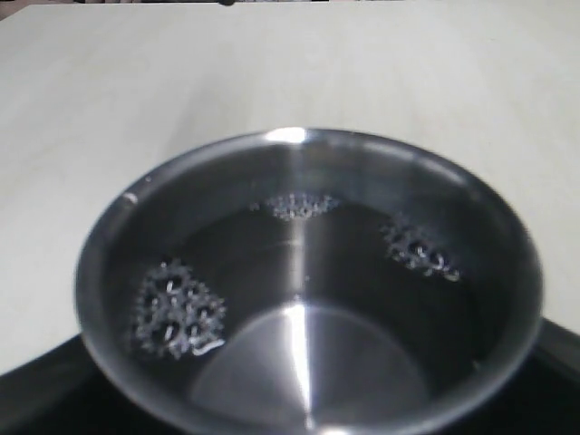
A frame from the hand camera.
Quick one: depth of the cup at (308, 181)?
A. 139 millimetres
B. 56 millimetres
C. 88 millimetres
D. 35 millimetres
A

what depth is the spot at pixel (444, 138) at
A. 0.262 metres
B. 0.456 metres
A

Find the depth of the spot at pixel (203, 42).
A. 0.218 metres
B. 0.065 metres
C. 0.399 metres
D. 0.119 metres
C

